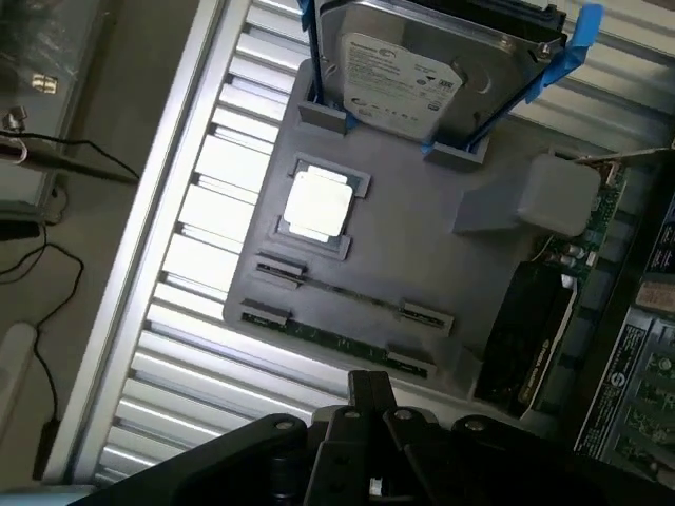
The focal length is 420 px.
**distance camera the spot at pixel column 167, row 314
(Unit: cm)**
Approximately 32.1cm

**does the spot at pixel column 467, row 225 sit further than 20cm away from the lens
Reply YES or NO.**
YES

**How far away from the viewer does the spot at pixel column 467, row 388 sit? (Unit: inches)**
Approximately 10.9in

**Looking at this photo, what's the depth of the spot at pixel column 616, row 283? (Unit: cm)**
Approximately 29.8cm

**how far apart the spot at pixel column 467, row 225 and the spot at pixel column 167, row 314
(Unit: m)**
Approximately 0.232m

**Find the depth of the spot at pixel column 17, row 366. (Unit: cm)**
Approximately 119.7cm

